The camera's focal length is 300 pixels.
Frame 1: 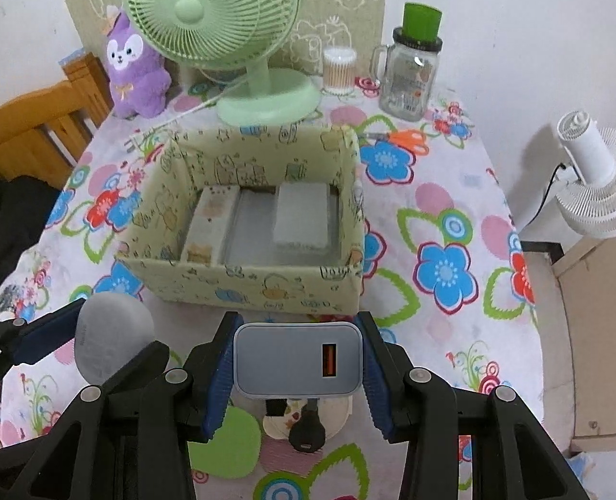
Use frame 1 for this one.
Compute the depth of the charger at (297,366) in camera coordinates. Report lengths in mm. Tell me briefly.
Around 101 millimetres.

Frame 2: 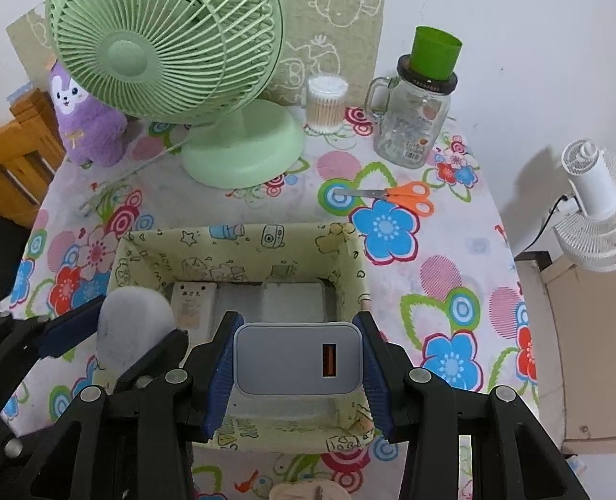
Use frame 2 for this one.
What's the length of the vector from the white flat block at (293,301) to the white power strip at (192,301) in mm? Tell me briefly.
Roughly 97 millimetres.

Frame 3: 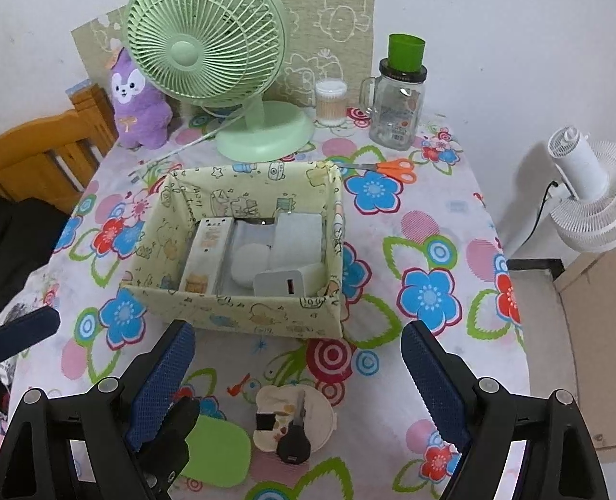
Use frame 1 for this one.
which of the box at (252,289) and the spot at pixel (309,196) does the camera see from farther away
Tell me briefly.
Farther: the spot at pixel (309,196)

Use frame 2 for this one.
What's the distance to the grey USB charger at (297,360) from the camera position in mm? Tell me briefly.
The grey USB charger at (297,360) sits about 101 millimetres away.

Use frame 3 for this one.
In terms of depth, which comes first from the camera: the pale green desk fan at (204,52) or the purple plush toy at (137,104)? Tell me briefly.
The pale green desk fan is closest.

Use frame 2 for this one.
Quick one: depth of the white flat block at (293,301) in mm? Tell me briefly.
257 millimetres.

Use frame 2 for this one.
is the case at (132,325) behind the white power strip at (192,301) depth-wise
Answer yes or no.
No.

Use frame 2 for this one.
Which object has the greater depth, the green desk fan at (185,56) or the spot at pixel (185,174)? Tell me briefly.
The spot at pixel (185,174), I'd say.

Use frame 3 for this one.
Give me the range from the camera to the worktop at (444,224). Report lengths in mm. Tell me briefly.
The depth is 378 millimetres.

